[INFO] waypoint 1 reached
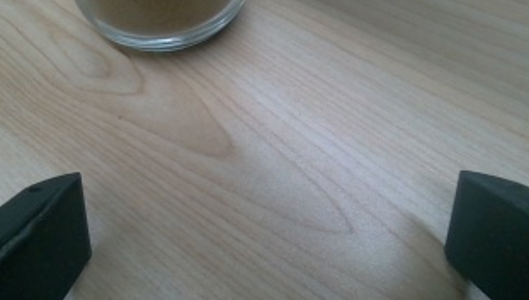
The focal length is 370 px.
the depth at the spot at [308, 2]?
17.5 centimeters

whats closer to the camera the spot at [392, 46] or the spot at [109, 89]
the spot at [109, 89]

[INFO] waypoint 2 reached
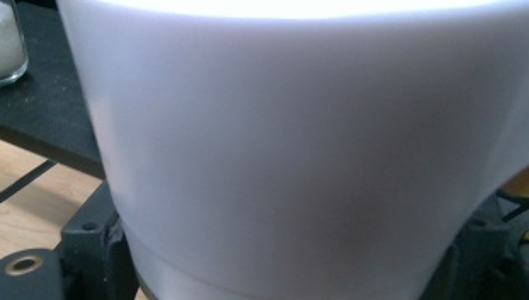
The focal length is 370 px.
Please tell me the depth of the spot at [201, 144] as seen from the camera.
4.4 centimeters

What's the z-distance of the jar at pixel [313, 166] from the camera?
4.4 centimeters

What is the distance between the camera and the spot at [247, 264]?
5.4 centimeters

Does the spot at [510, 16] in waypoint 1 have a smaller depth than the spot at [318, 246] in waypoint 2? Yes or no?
no

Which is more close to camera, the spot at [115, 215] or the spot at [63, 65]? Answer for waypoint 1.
the spot at [115, 215]

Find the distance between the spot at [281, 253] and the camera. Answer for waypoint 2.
5.2 centimeters

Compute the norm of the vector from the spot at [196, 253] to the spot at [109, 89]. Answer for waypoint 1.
7.4 centimeters

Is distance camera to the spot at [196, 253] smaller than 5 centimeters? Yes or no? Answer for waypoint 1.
no

